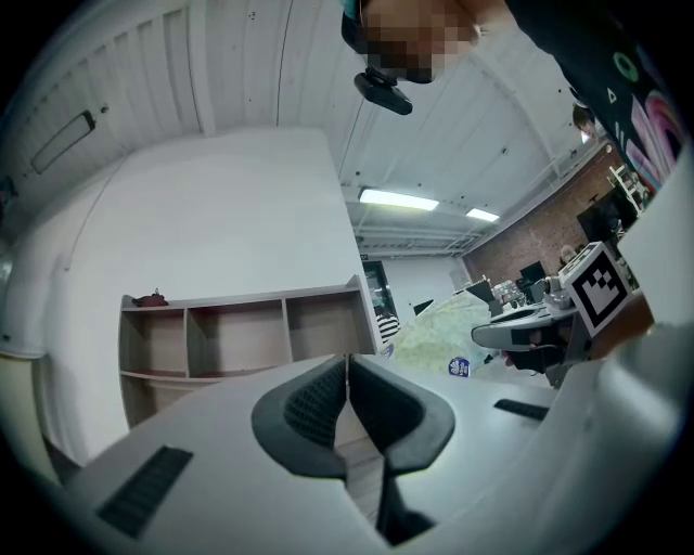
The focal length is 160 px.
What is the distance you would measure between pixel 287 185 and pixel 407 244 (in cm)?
455.4

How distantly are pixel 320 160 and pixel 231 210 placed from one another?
83.4 cm

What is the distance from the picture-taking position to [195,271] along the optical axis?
0.584 meters

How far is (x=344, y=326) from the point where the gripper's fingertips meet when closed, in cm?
58.6

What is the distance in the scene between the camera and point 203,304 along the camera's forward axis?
0.454 meters

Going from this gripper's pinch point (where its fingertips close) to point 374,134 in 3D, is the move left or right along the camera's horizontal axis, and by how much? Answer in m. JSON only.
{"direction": "right", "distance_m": 0.364}

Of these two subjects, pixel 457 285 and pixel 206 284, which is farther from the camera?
pixel 457 285

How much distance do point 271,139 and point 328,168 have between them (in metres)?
0.689

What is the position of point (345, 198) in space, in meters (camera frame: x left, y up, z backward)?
(0.035, 1.247, -2.498)

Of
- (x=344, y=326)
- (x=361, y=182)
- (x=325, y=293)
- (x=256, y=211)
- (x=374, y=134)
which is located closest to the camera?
(x=325, y=293)

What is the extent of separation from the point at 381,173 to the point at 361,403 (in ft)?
10.117

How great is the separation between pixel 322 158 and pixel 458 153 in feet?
8.819

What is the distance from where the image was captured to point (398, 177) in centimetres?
263.2

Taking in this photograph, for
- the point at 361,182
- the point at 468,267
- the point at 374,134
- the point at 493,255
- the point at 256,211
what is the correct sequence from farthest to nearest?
the point at 468,267 → the point at 493,255 → the point at 361,182 → the point at 374,134 → the point at 256,211

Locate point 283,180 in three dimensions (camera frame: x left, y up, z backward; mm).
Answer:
(424, 635, -957)

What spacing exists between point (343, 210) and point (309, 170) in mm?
464

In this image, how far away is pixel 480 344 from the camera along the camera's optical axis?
0.166 metres

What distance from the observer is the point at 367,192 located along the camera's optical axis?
2.022m

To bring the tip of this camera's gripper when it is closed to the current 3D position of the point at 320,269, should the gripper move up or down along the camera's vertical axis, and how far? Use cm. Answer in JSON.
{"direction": "up", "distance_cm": 8.5}

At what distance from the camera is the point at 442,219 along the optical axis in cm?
400.4

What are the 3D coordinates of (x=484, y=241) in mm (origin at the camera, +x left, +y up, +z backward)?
(-5295, 1354, -5208)

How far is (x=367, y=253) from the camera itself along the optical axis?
4.662 meters

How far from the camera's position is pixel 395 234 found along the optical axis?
13.565 ft

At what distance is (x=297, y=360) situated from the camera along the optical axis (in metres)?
0.566

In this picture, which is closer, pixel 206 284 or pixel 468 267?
pixel 206 284

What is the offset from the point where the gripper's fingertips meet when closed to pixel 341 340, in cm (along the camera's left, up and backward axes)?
(3.5, -21.4, -53.5)

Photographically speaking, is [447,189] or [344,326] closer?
[344,326]
